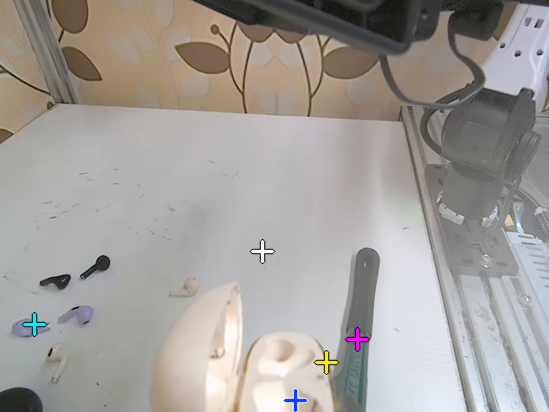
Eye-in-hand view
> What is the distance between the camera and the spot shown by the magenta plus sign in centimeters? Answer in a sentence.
From the viewpoint of this photo, the spot shown by the magenta plus sign is 31.9 cm away.
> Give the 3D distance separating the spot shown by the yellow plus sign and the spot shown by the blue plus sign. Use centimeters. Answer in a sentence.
The distance of the spot shown by the yellow plus sign from the spot shown by the blue plus sign is about 1.2 cm.
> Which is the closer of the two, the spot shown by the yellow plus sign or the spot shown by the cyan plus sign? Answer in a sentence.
Between the spot shown by the cyan plus sign and the spot shown by the yellow plus sign, the nearer to the camera turns out to be the spot shown by the yellow plus sign.
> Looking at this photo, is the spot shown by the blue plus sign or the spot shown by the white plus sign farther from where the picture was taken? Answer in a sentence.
Checking the spot shown by the blue plus sign against the spot shown by the white plus sign, the farther from the camera turns out to be the spot shown by the white plus sign.
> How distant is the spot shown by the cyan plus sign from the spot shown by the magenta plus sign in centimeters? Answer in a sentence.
As the crow flies, the spot shown by the magenta plus sign to the spot shown by the cyan plus sign is 31.4 cm.
